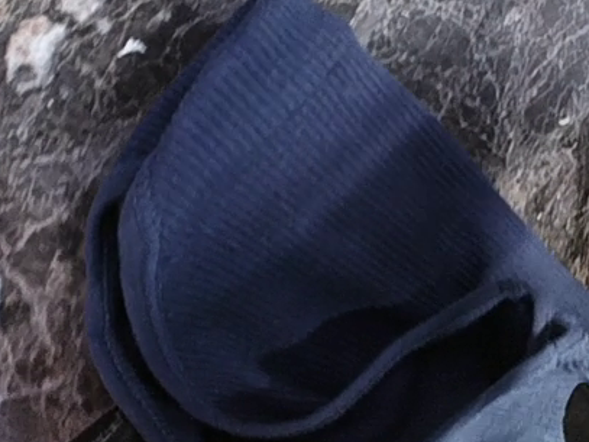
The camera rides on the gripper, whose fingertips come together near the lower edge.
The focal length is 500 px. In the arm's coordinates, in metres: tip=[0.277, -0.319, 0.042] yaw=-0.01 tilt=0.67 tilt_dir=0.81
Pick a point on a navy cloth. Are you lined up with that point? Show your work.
Navy cloth: pixel (329, 320)
Going straight down, the gripper lands at: (344, 411)
Gap right in the picture: about 0.002 m
Gap up in the picture: about 0.019 m
Picture right, in the arm's axes = (cos(yaw), sin(yaw)) = (cos(-0.01), sin(-0.01)) = (1.000, -0.010)
Picture up, in the arm's axes = (-sin(yaw), cos(yaw)) = (0.010, 1.000)
Move = gap right * picture right + gap up * picture up = 0.002 * (1.000, -0.010) + 0.019 * (0.010, 1.000) = (0.002, 0.019) m
Goal = tip + move = (0.277, -0.319) + (0.002, 0.019) = (0.279, -0.300) m
Distance to move = sqrt(0.002^2 + 0.019^2) = 0.019 m
Lined up (within 0.02 m)? 0.019 < 0.02, so yes
